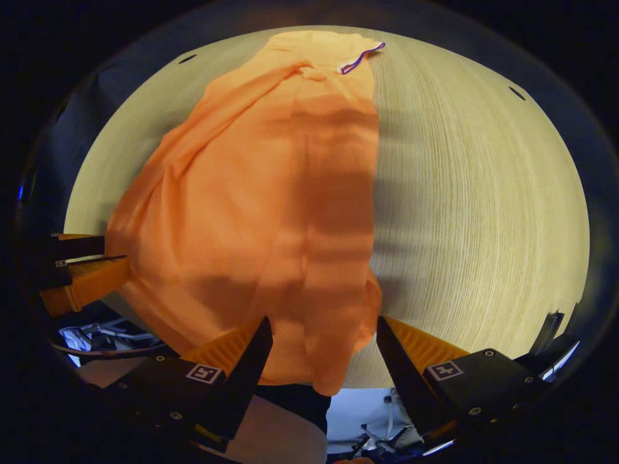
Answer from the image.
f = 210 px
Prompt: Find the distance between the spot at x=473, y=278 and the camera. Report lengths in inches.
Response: around 5.4 inches

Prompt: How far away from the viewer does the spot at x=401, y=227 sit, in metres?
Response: around 0.151 metres

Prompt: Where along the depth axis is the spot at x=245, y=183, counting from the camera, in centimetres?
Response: around 16.0 centimetres

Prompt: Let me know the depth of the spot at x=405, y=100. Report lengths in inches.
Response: around 6.8 inches

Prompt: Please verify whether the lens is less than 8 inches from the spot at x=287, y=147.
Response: yep

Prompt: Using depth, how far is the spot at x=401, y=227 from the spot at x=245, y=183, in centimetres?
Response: around 13.1 centimetres

